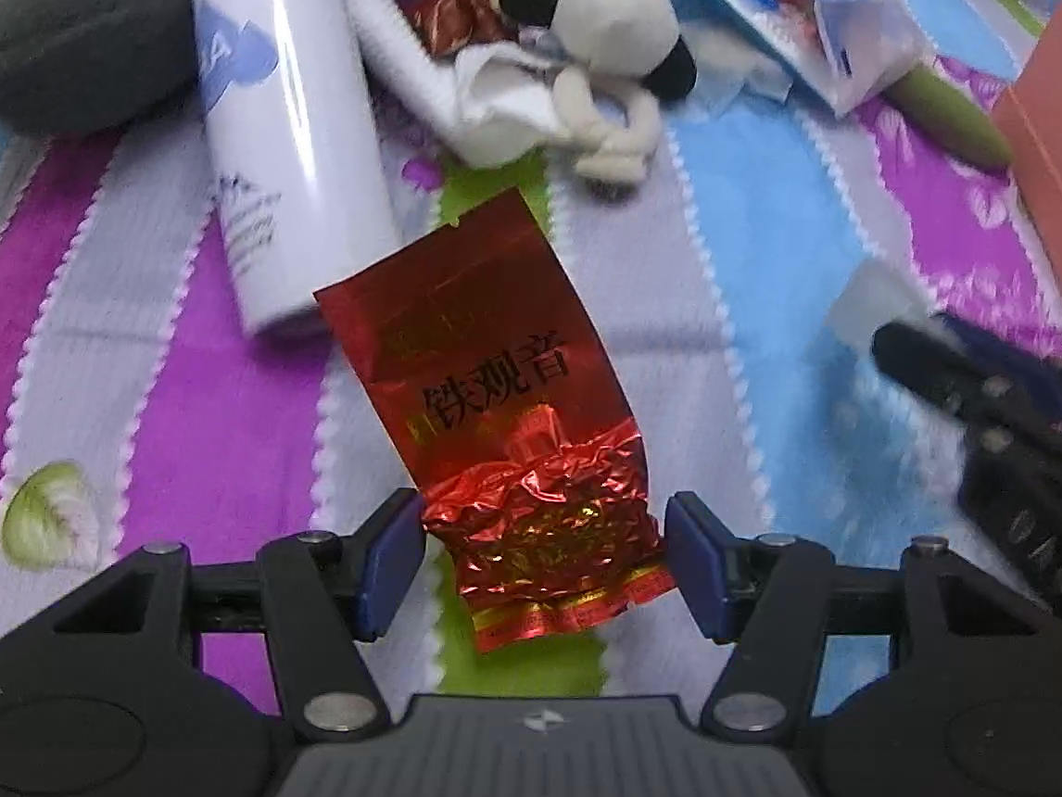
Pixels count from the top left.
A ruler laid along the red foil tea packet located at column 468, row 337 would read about 9.3 cm.
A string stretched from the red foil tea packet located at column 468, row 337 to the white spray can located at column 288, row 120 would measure 11.4 cm.
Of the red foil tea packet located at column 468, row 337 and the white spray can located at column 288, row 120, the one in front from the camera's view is the red foil tea packet.
